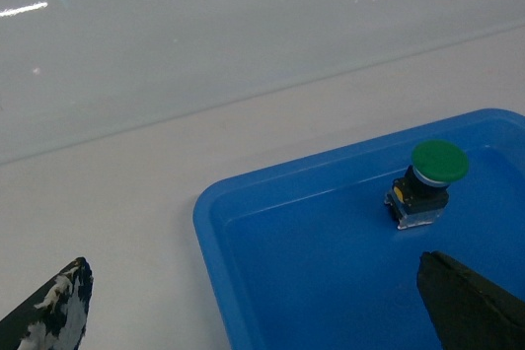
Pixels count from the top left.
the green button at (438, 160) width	4 centimetres
